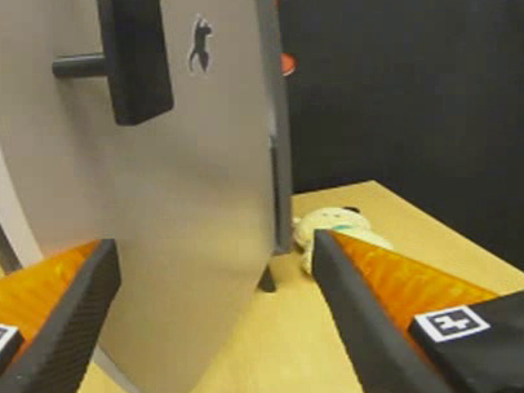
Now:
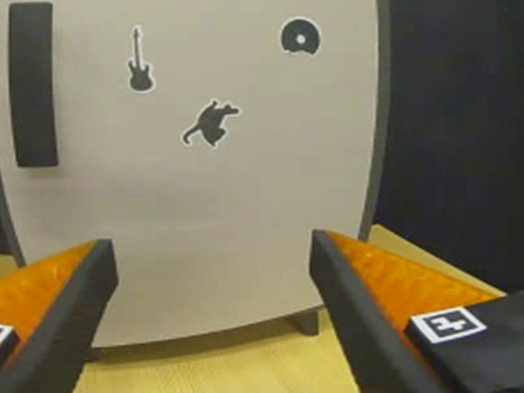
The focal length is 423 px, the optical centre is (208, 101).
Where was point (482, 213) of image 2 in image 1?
[487, 165]
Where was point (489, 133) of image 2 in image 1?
[485, 79]
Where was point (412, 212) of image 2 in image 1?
[412, 168]
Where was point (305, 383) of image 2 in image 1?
[268, 333]
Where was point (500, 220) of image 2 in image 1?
[506, 171]
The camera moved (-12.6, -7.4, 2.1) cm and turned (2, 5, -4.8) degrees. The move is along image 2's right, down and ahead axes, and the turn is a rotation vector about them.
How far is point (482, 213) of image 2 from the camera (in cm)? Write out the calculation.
In image 1: (487, 165)
Lens distortion: too large to triangulate
Estimated depth ≈ 95.3 cm
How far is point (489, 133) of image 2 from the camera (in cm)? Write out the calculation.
In image 1: (485, 79)
Lens distortion: too large to triangulate
Estimated depth ≈ 95.9 cm
